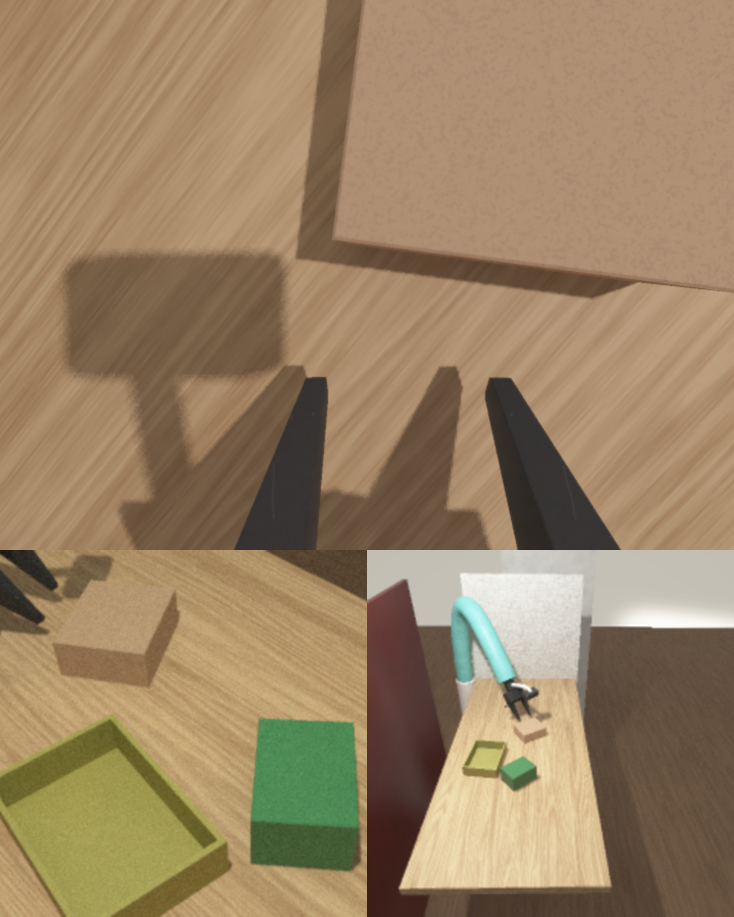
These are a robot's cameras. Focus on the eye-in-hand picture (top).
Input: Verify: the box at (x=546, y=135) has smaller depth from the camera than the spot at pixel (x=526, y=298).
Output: yes
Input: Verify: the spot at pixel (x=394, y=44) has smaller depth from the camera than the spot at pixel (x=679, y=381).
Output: yes
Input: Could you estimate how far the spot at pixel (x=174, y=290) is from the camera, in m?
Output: 0.141 metres
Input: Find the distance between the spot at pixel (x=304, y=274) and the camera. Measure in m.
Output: 0.138 metres
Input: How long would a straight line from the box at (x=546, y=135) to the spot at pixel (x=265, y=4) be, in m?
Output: 0.106 metres
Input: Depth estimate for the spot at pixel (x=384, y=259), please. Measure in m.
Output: 0.136 metres
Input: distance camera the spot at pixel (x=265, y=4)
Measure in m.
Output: 0.134 metres
